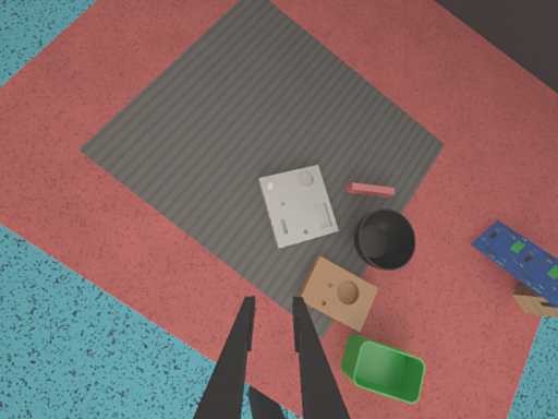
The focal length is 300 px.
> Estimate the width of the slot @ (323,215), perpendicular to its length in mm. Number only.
19
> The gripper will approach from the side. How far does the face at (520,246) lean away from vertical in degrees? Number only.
59
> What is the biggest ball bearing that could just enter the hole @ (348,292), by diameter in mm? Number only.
34
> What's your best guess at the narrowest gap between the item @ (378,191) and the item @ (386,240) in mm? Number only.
33
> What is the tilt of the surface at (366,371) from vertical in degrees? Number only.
90
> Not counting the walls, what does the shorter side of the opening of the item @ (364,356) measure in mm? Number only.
53
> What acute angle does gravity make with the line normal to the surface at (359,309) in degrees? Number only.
1
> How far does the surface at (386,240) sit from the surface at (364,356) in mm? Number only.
173
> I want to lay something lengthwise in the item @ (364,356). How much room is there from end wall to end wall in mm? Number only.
93
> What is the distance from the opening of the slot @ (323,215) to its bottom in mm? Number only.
5
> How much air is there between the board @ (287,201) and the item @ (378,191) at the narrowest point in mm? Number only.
38
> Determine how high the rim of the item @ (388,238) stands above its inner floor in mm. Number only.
43
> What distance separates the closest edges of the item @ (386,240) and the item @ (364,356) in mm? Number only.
96
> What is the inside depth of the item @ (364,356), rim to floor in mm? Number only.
41
